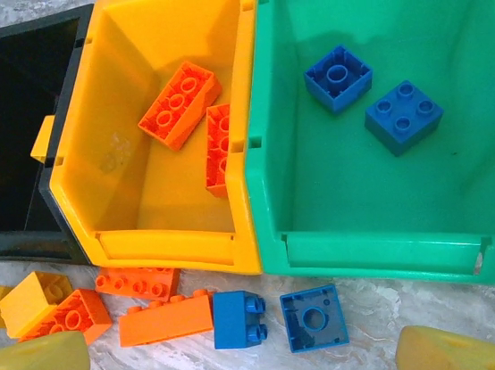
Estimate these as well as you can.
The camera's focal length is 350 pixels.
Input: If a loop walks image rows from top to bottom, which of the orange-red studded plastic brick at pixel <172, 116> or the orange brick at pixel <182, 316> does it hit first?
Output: The orange-red studded plastic brick.
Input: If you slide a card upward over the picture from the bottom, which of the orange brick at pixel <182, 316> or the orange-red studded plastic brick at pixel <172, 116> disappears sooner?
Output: The orange brick.
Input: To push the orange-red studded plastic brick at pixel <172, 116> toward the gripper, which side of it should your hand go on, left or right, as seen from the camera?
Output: Left.
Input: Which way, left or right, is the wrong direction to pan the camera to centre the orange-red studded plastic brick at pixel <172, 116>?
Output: Right.
